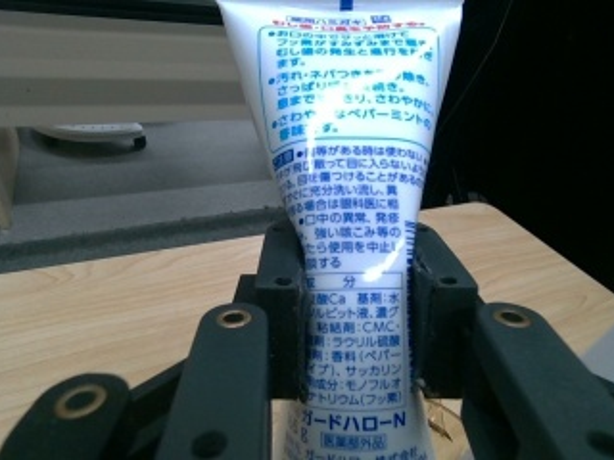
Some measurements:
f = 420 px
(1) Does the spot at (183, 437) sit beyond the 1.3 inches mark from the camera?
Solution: yes
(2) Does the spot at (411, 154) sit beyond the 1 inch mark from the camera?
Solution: yes
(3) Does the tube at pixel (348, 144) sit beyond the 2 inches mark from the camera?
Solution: yes
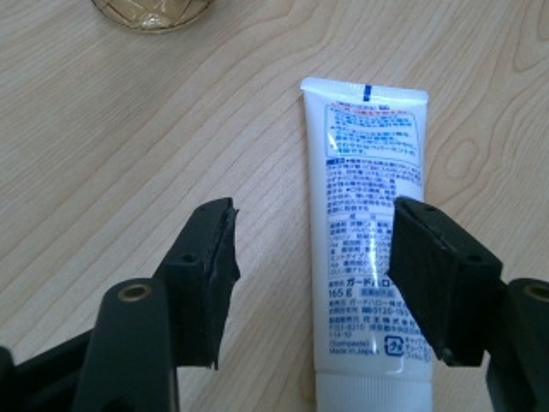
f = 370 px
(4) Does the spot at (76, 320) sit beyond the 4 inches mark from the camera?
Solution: yes
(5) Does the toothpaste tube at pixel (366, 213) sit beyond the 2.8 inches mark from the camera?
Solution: yes
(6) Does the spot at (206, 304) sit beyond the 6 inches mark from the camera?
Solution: no
